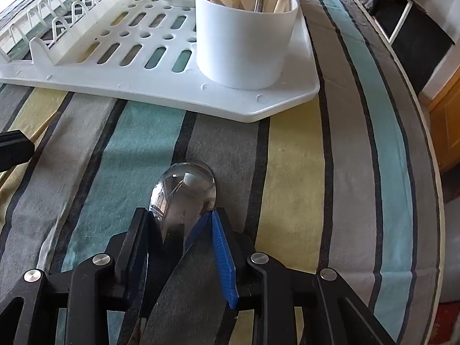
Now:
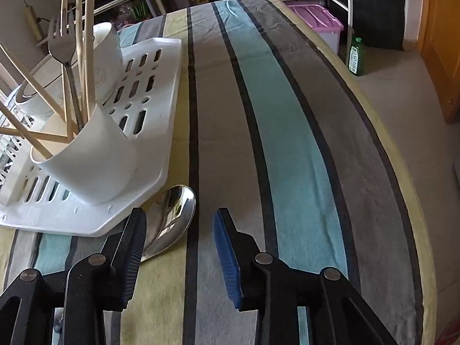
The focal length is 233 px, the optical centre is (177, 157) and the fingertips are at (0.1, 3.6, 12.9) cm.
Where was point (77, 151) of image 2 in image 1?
[276, 24]
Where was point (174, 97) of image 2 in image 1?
[305, 33]
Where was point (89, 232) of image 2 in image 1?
[237, 112]
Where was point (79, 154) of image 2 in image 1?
[274, 28]
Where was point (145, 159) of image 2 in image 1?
[292, 69]
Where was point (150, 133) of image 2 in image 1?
[295, 51]
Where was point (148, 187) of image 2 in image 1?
[305, 93]
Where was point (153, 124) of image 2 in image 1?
[296, 45]
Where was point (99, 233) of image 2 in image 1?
[249, 117]
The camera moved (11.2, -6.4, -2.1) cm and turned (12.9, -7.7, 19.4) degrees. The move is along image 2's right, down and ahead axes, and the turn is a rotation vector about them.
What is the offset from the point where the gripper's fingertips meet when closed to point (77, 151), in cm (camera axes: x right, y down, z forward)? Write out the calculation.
In image 1: (276, 24)
Lens distortion: too large to triangulate
Depth by eye ~ 13.7 cm
Right of the camera ~ -6.3 cm
Down from the camera ~ -0.4 cm
Offset = (right, down, depth) - fingertips = (-6.3, -0.4, 13.7) - (0.1, 3.6, 12.9) = (-6.4, -4.0, 0.8) cm
If I closed now, would that point be between the fingertips? no
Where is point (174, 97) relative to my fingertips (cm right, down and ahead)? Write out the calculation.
In image 1: (305, 33)
Lens distortion: too large to triangulate
Depth by eye ~ 21.2 cm
Right of the camera = (x - centre x) * depth / focal length = (174 - 177) * 21.2 / 233 = -0.3 cm
Down from the camera = (y - centre y) * depth / focal length = (97 - 157) * 21.2 / 233 = -5.5 cm
Offset = (right, down, depth) - fingertips = (-0.3, -5.5, 21.2) - (0.1, 3.6, 12.9) = (-0.4, -9.1, 8.3) cm
If I closed now, would that point be between the fingertips? no
